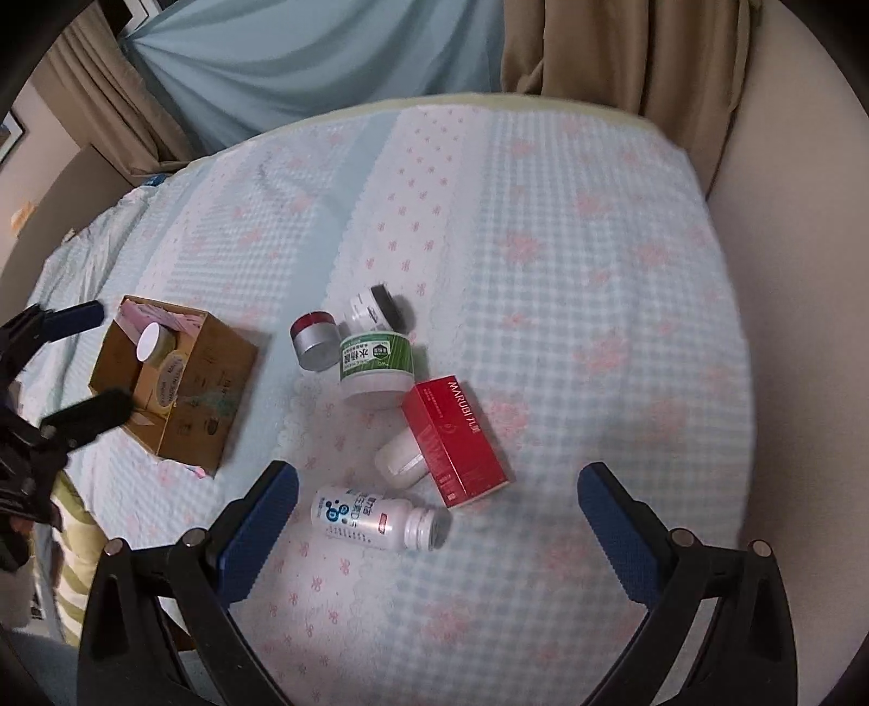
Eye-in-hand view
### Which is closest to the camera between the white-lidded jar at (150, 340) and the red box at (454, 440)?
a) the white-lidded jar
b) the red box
b

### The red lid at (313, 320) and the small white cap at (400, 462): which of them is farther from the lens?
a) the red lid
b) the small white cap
a

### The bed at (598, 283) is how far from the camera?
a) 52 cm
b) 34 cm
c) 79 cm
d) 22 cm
b

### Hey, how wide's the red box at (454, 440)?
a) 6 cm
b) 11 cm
a

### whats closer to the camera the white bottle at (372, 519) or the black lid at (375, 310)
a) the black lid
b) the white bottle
b

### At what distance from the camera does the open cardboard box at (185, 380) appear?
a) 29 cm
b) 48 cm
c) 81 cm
a

